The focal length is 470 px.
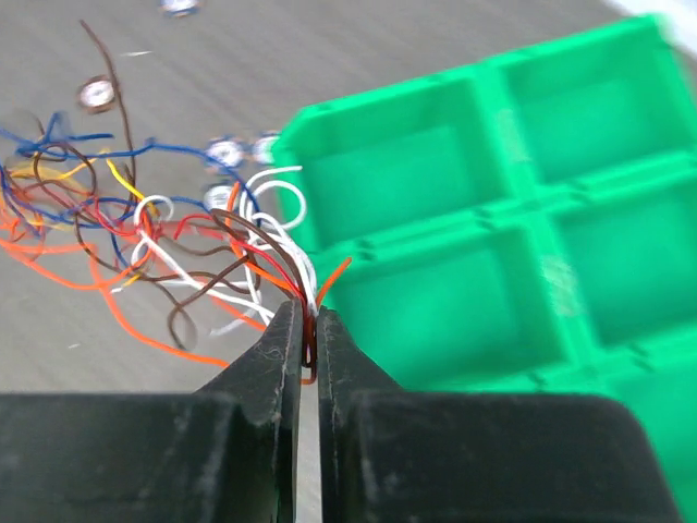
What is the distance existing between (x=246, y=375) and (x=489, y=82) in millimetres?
345

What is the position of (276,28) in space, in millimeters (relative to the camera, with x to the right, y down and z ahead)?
(-73, -233, 466)

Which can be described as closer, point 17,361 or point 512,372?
point 512,372

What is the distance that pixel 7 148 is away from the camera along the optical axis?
1.463ft

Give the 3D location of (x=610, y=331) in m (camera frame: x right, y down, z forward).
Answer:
(0.220, 0.059, 0.408)

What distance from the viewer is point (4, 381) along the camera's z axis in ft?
1.33

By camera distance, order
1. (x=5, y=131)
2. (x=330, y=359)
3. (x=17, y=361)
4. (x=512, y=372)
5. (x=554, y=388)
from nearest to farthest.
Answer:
1. (x=330, y=359)
2. (x=554, y=388)
3. (x=512, y=372)
4. (x=17, y=361)
5. (x=5, y=131)

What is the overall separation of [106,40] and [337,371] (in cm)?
51.3

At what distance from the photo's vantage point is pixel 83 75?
1.507 ft

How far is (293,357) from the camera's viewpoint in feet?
0.33

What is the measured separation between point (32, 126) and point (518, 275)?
479 mm

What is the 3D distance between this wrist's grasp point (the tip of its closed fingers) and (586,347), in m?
0.25

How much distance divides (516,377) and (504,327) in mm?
85

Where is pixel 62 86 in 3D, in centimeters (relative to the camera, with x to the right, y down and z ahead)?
(-29.0, -17.8, 45.8)

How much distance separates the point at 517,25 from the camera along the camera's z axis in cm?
46.4

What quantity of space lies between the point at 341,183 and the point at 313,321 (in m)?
0.31

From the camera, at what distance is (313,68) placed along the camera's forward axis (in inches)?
18.02

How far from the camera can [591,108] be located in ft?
1.45

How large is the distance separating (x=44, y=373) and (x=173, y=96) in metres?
0.29

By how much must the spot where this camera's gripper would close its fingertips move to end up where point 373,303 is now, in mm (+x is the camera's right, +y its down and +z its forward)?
(33, 19, 264)

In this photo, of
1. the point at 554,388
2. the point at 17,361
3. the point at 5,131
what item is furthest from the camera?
the point at 5,131

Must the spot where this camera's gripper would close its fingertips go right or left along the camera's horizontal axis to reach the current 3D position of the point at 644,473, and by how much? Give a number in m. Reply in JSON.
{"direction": "right", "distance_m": 0.032}

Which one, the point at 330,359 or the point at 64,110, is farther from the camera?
the point at 64,110

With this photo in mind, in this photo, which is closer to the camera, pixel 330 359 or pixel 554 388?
pixel 330 359

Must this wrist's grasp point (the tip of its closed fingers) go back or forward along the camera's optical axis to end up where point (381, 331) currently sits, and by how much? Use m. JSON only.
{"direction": "forward", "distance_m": 0.260}

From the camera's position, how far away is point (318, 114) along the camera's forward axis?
364 mm

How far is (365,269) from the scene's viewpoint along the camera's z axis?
0.36 meters
